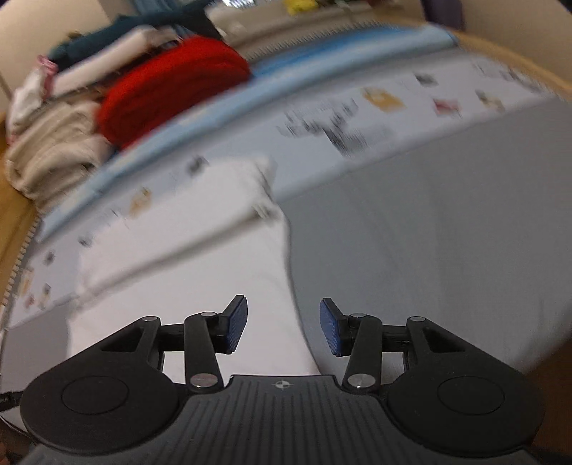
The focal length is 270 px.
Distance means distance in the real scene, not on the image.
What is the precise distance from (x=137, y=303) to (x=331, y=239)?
320 mm

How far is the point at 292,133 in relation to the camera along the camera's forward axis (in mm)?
526

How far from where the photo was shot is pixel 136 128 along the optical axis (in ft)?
2.600

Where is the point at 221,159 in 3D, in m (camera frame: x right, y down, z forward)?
(-0.138, -0.175, 0.558)

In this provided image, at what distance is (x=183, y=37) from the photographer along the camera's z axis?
731 mm

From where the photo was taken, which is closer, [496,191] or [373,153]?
[496,191]

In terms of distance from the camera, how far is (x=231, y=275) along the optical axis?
13.95 inches

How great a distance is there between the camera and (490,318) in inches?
8.14

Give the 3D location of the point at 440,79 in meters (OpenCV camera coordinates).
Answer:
(0.394, -0.403, 0.501)

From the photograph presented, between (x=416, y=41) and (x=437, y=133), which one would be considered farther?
(x=416, y=41)

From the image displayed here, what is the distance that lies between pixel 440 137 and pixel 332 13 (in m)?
1.153

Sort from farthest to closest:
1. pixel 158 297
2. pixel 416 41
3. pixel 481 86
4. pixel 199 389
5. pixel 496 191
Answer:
pixel 416 41 > pixel 481 86 > pixel 158 297 > pixel 496 191 > pixel 199 389

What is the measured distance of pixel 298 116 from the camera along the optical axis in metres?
0.568

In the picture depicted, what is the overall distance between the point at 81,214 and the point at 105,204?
0.165 m

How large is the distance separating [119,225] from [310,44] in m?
1.054

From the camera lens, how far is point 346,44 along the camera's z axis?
823 mm

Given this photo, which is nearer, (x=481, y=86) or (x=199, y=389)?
(x=199, y=389)

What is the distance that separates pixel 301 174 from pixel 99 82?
904mm

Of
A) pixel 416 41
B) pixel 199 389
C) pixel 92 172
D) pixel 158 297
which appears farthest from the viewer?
pixel 92 172

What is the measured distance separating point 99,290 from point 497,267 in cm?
65.2

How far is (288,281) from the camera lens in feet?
1.055

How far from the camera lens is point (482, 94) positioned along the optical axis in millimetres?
423

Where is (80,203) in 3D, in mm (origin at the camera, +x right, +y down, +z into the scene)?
(-713, -127, 732)
